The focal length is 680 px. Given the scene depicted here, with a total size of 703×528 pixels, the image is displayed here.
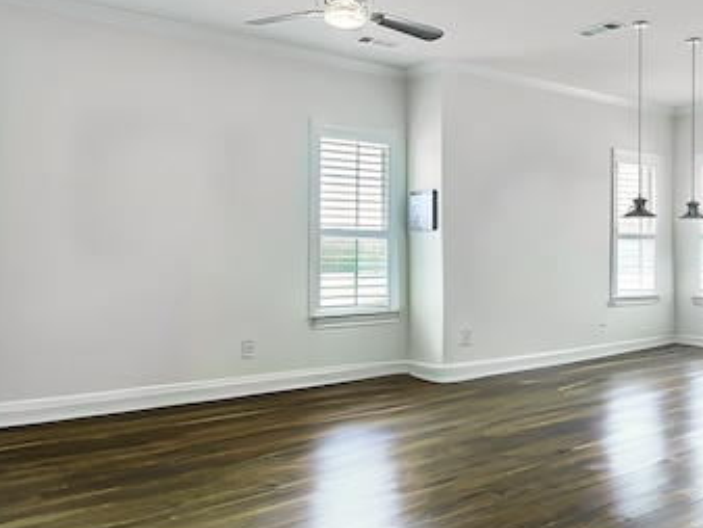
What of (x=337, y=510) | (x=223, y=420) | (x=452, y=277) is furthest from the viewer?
(x=452, y=277)

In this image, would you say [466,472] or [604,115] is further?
[604,115]

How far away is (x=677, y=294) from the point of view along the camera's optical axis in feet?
27.1

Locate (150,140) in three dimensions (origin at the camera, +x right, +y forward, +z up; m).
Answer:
(-1.53, 5.62, 0.98)

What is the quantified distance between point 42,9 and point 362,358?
386 cm

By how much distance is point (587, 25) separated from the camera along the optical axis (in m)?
5.16

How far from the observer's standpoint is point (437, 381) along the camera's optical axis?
6.44 meters

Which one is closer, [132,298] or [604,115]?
[132,298]

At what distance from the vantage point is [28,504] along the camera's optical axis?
12.2 ft

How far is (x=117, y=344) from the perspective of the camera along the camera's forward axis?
5.54m

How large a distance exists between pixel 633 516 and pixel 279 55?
470 cm

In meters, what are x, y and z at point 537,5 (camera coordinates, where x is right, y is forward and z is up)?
(1.36, 4.76, 1.89)

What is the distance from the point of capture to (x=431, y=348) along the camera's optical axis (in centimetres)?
659

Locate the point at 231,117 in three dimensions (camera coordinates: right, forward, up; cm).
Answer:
(-97, 593, 124)

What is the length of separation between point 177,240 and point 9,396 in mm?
1570

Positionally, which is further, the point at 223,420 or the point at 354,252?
the point at 354,252

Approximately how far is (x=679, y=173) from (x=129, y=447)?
273 inches

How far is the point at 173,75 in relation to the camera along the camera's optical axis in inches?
224

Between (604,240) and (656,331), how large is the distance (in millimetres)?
1545

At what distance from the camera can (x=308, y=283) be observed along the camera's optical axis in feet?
20.6

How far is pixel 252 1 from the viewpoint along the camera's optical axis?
16.4 ft

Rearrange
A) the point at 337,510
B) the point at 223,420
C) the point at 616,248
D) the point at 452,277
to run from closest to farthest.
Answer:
1. the point at 337,510
2. the point at 223,420
3. the point at 452,277
4. the point at 616,248

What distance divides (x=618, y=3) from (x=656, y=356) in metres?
4.34
